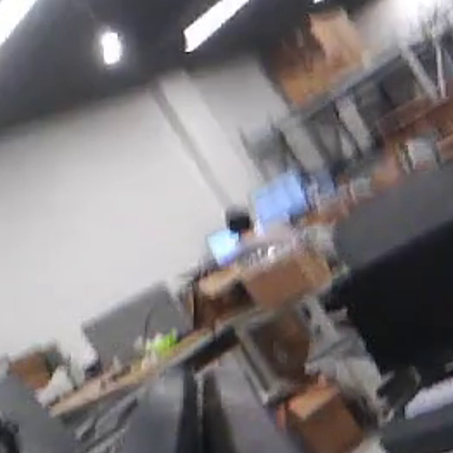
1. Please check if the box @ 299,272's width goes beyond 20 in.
No.
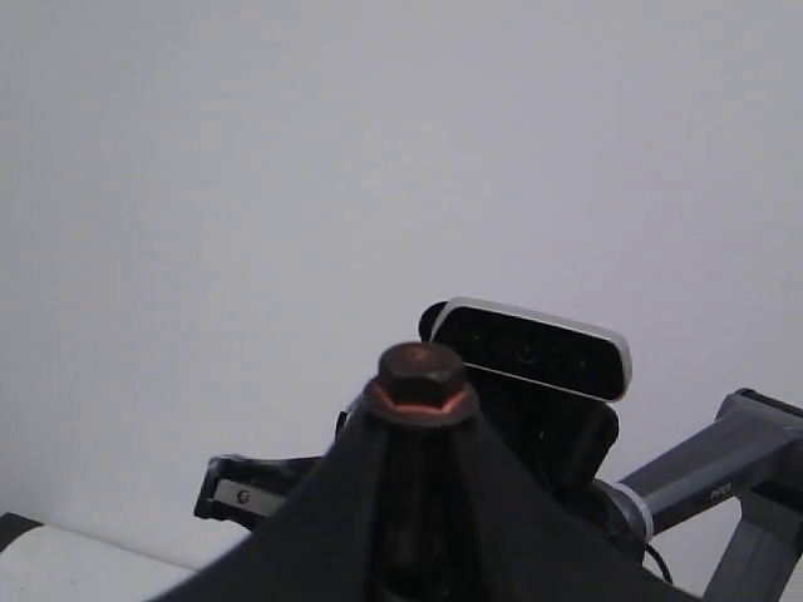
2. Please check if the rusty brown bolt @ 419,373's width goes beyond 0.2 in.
Yes.
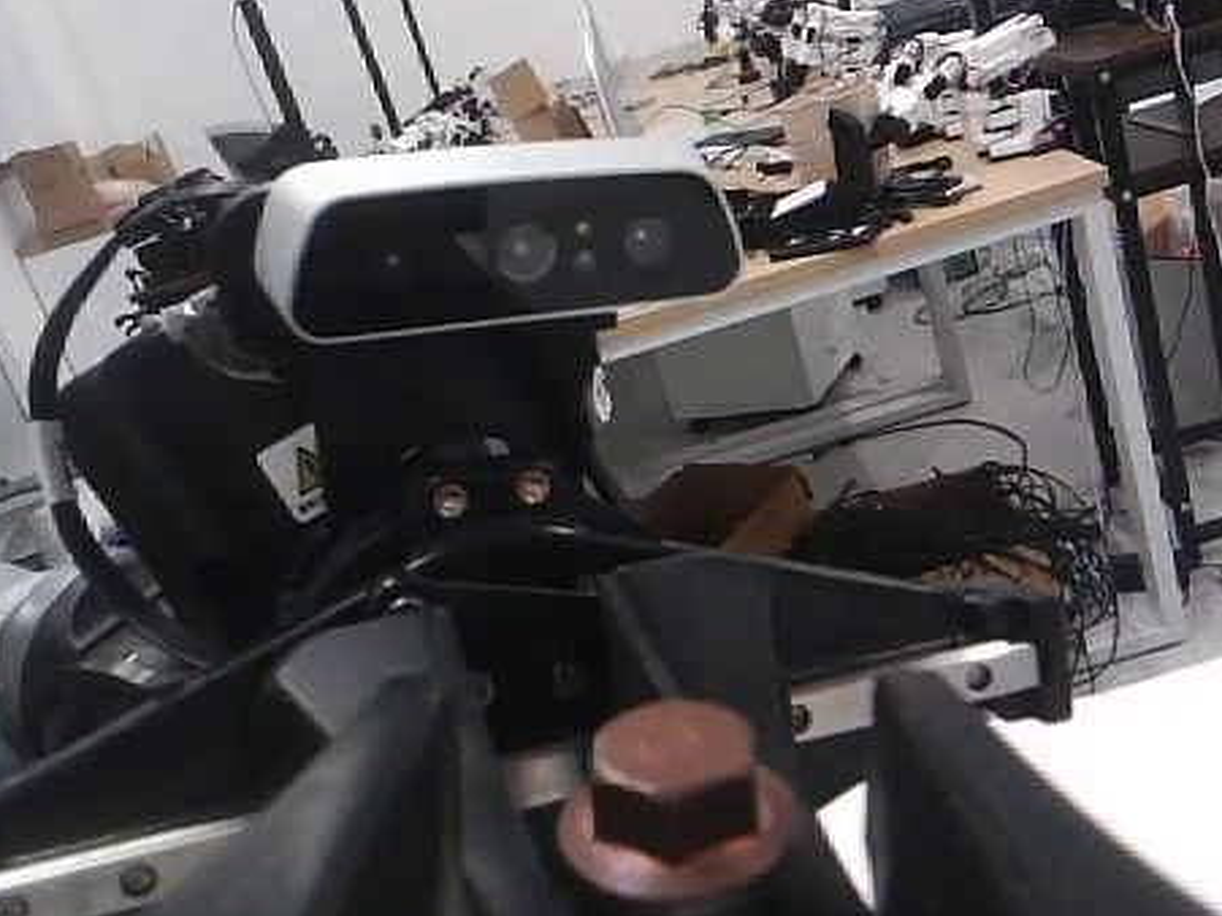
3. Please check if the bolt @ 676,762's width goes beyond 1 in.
No.
